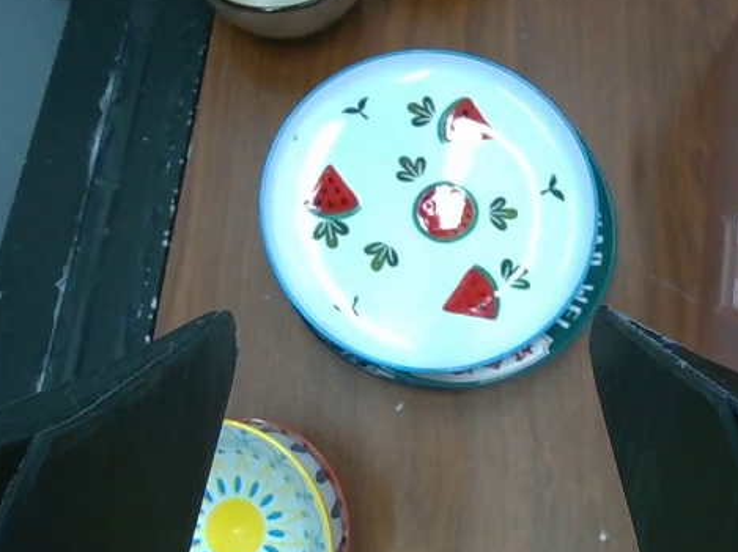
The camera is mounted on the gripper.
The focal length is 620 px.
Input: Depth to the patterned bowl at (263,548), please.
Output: 12.4 in
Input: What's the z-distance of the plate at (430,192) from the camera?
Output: 15.3 in
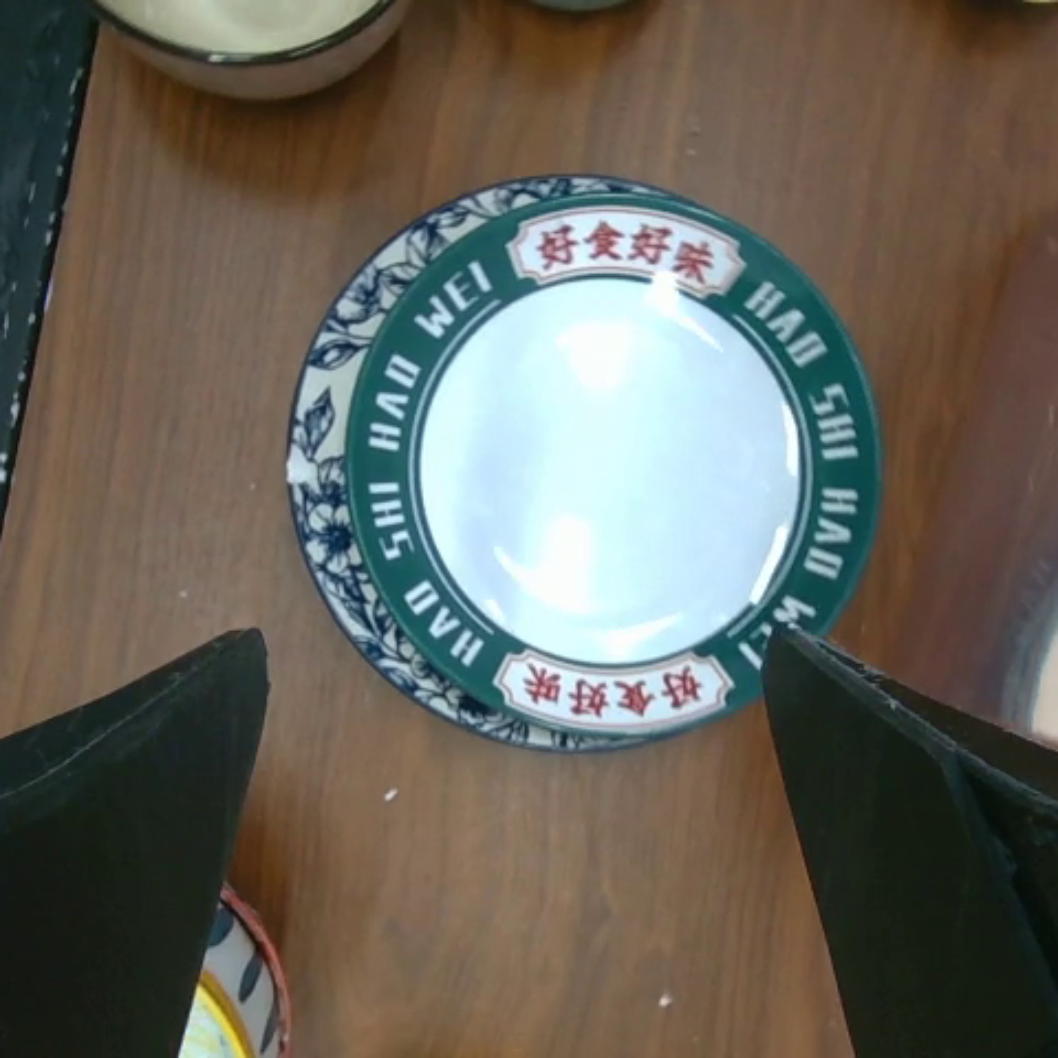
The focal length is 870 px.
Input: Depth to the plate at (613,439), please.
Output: 13.2 in
